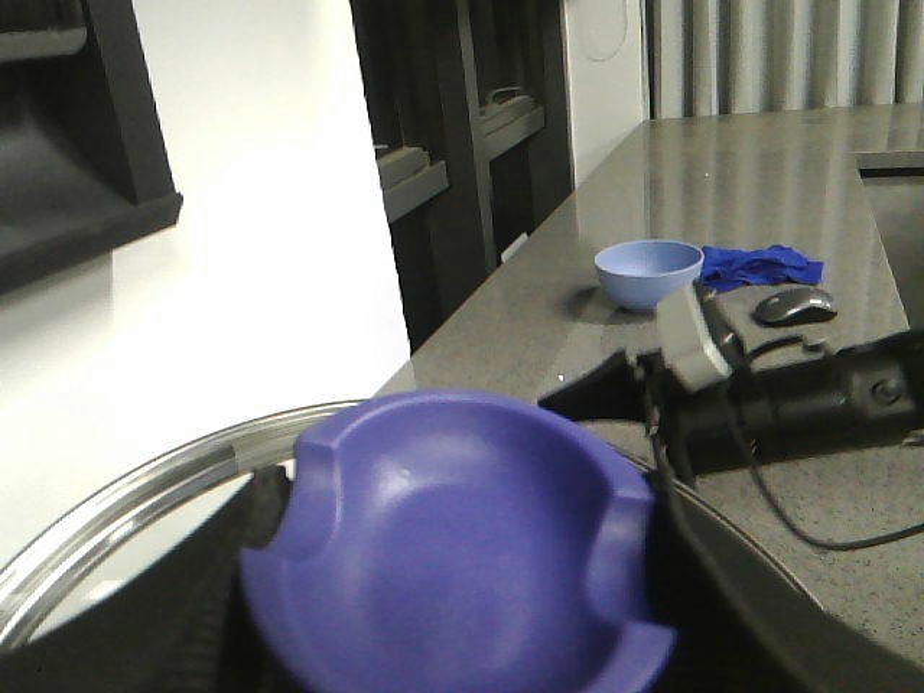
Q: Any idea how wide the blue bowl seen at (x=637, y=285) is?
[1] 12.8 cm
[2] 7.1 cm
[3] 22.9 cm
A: 1
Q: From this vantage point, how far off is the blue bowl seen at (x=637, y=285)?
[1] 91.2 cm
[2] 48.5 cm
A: 1
